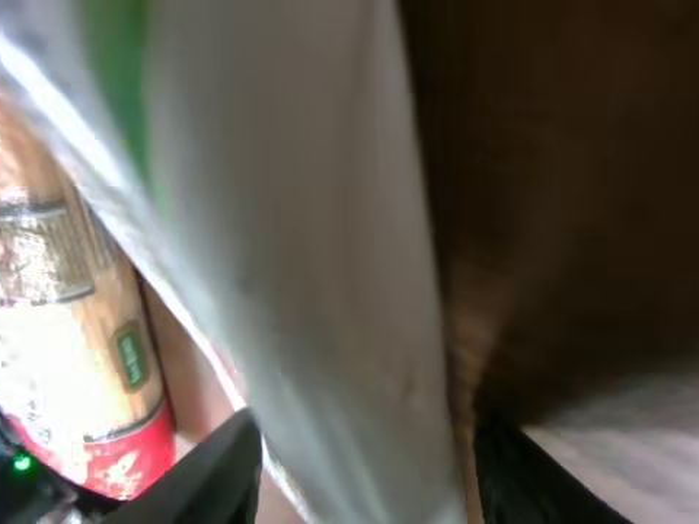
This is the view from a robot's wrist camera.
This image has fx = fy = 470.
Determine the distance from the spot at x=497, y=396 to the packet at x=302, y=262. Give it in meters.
about 0.046 meters
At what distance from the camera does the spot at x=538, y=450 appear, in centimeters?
about 7.2 centimeters
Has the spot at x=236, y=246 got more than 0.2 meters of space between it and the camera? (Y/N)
N
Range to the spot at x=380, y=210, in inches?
about 2.9 inches
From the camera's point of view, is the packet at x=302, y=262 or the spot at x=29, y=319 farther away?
the spot at x=29, y=319
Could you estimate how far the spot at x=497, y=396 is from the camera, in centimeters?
about 9.0 centimeters
